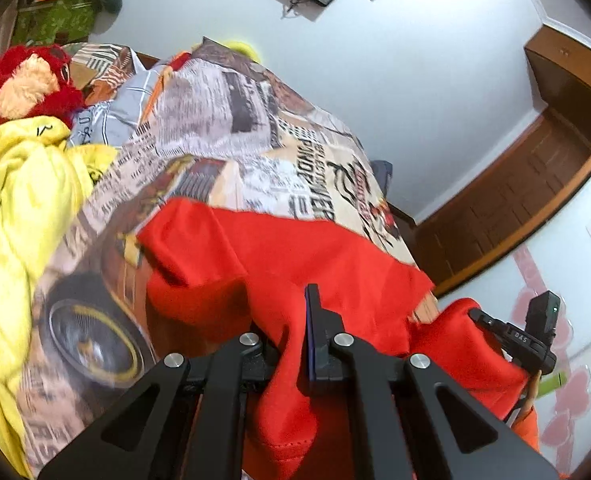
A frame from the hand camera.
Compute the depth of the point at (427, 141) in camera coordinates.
Judging by eye, the point at (427, 141) is 1574 mm from the camera.
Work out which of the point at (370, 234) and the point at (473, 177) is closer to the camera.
Comparing the point at (370, 234) with the point at (473, 177), the nearer to the camera is the point at (370, 234).
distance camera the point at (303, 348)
The point at (303, 348) sits 82 mm from the camera.
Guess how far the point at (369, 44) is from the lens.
In camera coordinates, the point at (369, 44) has a depth of 1015 mm.
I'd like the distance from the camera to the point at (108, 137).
Measured from the camera, the point at (108, 137) is 293 mm away.
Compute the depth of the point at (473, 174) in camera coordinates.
The point at (473, 174) lies at roughly 1779 mm from the camera.
